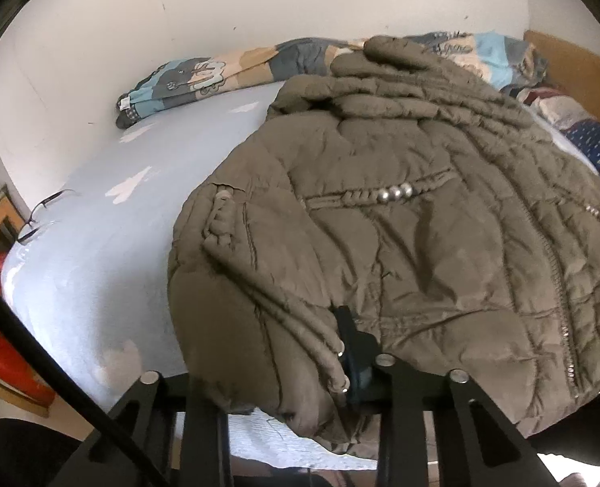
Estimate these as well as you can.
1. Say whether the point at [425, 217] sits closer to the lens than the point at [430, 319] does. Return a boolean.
False
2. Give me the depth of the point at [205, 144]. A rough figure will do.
35 centimetres
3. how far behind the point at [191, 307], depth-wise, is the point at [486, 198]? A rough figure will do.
5 centimetres
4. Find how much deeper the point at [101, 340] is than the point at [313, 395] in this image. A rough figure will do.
7 centimetres
